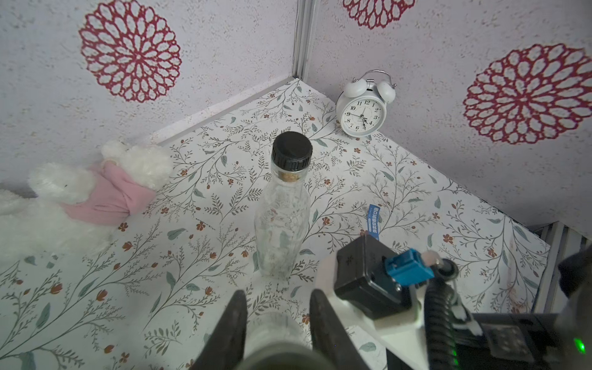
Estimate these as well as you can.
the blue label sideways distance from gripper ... 186 millimetres right.
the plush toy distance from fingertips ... 327 millimetres.
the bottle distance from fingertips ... 96 millimetres.
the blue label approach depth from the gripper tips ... 288 millimetres.
